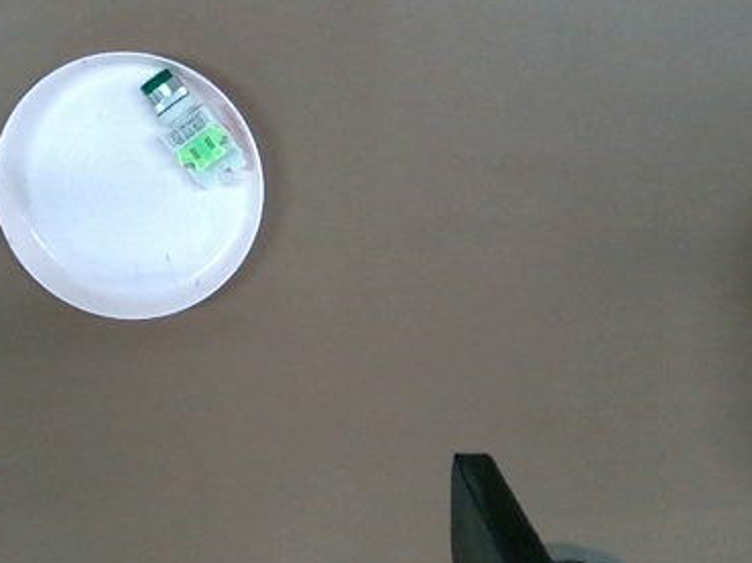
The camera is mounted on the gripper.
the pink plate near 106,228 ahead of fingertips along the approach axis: 15.6 in
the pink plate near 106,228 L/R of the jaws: left
